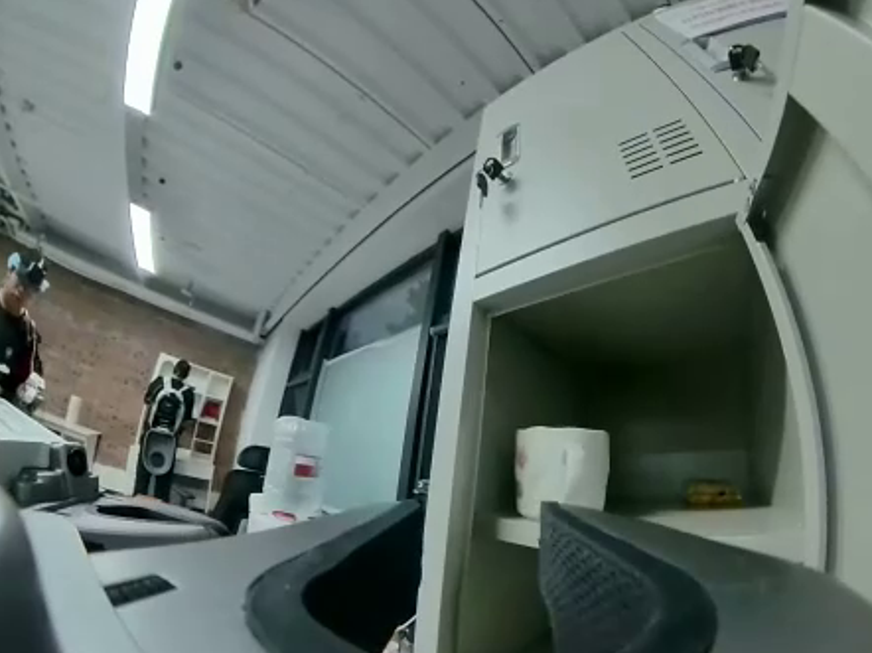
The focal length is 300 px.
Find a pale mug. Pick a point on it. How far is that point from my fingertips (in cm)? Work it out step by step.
Where the fingertips would meet: pixel (458, 497), depth ≈ 10.7 cm
Pale mug: pixel (565, 472), depth ≈ 24.9 cm
Forward = object depth - fingertip depth = 24.9 - 10.7 = 14.2 cm
Right of the fingertips ≈ 8.6 cm
Down from the fingertips ≈ 5.0 cm
Distance = √(forward² + right² + down²) = √(14.2² + 8.6² + 5.0²) = 17.3 cm
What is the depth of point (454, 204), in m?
1.664
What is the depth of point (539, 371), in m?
0.443
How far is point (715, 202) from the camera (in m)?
0.168
